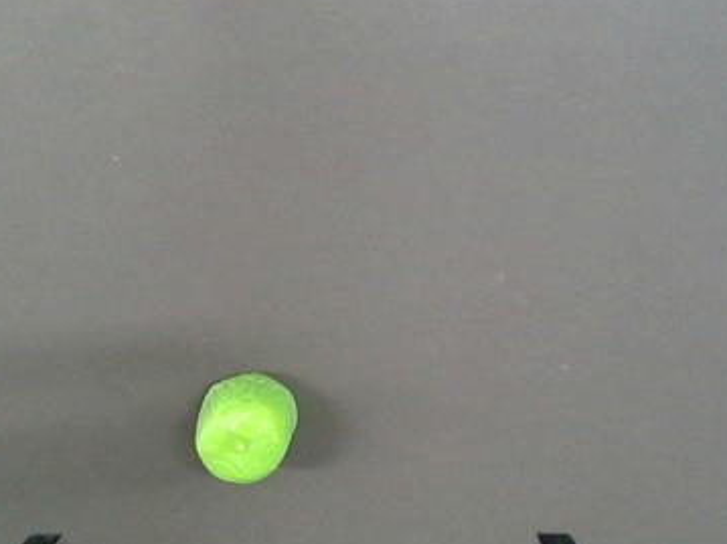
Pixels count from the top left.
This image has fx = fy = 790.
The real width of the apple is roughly 7.0 cm.
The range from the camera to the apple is 54.0 cm.
